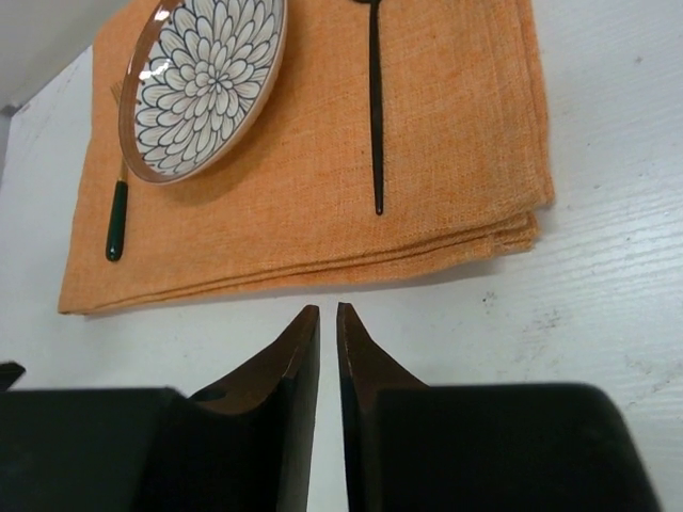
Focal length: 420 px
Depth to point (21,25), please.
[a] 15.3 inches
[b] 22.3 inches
b

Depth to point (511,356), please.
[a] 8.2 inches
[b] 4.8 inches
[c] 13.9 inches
a

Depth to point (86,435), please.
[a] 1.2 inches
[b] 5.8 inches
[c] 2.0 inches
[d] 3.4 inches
a

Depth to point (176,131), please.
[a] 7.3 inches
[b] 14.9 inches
b

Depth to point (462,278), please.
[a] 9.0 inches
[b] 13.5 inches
a

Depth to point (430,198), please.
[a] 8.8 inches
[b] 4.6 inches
a

